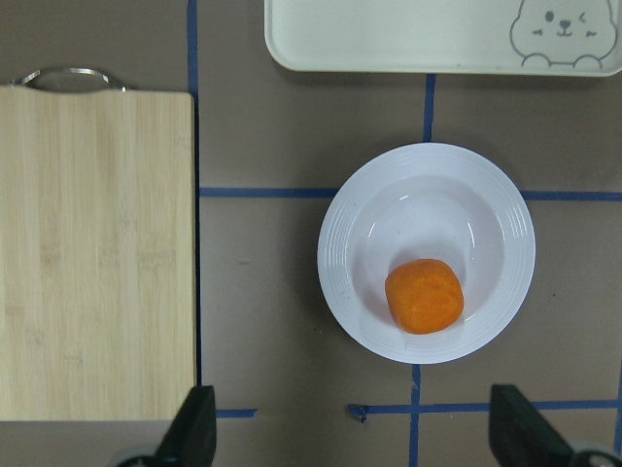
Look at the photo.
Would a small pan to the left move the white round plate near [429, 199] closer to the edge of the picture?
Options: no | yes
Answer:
yes
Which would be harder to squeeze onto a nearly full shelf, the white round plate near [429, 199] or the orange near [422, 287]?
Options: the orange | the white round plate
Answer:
the white round plate
